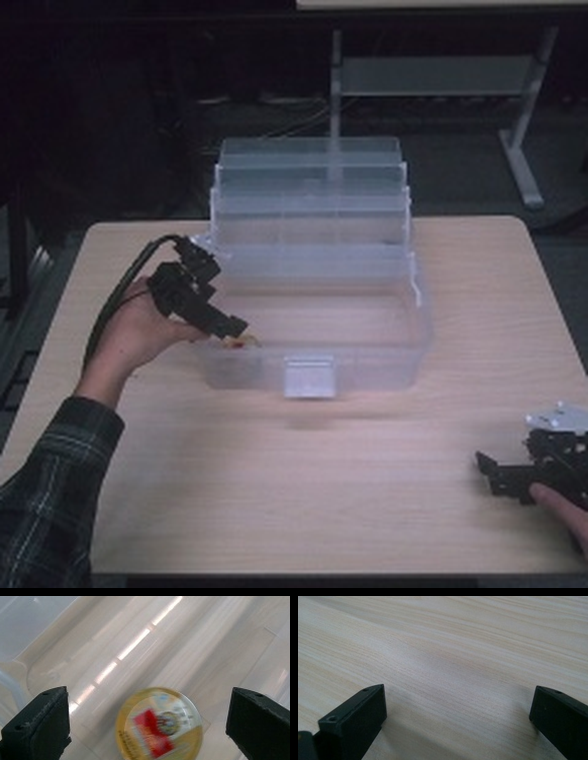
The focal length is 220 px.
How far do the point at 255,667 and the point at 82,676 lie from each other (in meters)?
0.177

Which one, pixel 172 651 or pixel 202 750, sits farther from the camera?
pixel 172 651

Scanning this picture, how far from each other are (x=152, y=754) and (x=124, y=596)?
0.568 ft

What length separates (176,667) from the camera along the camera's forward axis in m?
0.228

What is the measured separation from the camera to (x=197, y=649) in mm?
236

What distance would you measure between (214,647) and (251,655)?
38 millimetres

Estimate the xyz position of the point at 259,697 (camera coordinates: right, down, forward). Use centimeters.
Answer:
(4.5, 0.8, 9.0)

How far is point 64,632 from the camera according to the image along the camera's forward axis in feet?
0.762

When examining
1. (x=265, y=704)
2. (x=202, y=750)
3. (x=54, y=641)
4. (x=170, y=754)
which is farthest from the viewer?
(x=54, y=641)

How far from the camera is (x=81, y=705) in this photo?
8.26 inches

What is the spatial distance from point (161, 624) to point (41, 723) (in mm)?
194

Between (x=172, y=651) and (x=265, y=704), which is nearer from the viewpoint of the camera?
(x=265, y=704)

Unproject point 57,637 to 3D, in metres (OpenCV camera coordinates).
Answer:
(-0.094, -0.043, 0.230)

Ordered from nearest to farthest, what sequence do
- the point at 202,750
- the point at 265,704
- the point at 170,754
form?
1. the point at 265,704
2. the point at 170,754
3. the point at 202,750

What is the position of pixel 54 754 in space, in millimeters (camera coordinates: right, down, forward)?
(-33, 28, 78)

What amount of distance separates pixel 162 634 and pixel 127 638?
0.122 ft

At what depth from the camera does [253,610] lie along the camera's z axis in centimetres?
25.4

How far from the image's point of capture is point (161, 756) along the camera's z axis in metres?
0.174

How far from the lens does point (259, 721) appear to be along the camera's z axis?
8.4 centimetres

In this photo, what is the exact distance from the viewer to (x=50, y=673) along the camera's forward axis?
0.218 metres

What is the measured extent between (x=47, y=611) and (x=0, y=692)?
0.327 ft

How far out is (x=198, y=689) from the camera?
0.729 ft
